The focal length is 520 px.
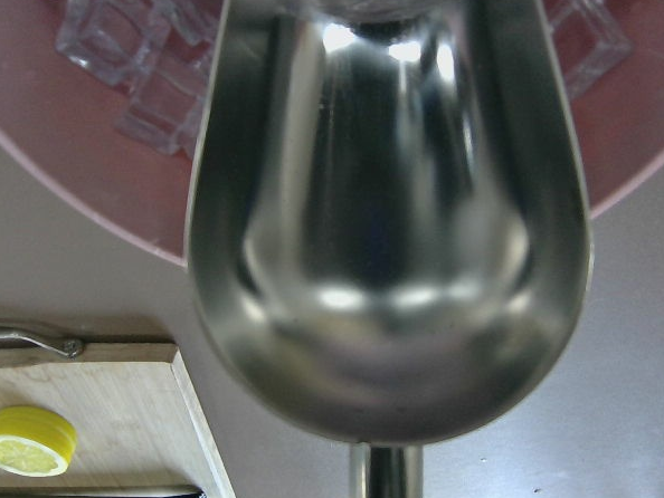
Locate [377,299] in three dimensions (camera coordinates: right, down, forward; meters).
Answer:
(0.013, 0.014, 0.146)

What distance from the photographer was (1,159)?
25.3cm

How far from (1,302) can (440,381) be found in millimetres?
294

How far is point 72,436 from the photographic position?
0.372 meters

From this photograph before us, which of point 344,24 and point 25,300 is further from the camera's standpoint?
point 25,300

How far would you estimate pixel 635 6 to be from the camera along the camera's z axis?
0.155 metres

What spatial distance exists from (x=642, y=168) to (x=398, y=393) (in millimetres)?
94

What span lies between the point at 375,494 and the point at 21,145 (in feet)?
0.412

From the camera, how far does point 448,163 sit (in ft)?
0.502

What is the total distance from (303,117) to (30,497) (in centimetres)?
44.9

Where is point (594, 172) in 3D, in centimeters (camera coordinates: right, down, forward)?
(8.0, -2.3, 15.7)

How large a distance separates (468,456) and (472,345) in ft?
1.046

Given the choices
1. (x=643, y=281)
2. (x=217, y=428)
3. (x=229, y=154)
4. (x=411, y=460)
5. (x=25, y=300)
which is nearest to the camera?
(x=411, y=460)

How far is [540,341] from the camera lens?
14.1 cm

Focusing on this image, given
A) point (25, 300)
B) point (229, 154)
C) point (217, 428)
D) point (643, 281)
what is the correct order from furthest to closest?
point (217, 428) → point (25, 300) → point (643, 281) → point (229, 154)

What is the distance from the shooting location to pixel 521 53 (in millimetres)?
143

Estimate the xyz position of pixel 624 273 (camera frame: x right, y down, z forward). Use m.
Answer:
(0.164, 0.013, 0.288)

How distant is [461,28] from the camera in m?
0.151

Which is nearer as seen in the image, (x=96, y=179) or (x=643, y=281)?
(x=96, y=179)

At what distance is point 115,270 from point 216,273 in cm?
18.3

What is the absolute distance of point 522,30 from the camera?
142 mm

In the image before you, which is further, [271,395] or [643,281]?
[643,281]

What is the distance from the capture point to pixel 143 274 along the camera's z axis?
299 mm
